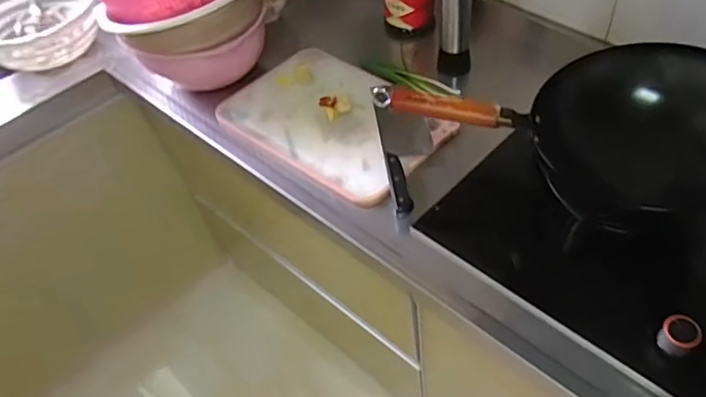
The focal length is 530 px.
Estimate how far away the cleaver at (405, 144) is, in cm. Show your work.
Opposite edges: (386, 106), (408, 214)
Actual size ≈ 17.4 cm
Size in pixels = √((408 − 386)² + (214 − 106)²) = 110 px
Depth = focal length × actual size / size in pixels = 530 × 17.4 / 110 = 83.8 cm
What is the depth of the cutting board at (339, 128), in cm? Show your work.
Opposite edges: (217, 108), (459, 128)
Actual size ≈ 41.1 cm
Size in pixels = √((459 − 217)² + (128 − 108)²) = 243 px
Depth = focal length × actual size / size in pixels = 530 × 41.1 / 243 = 89.6 cm
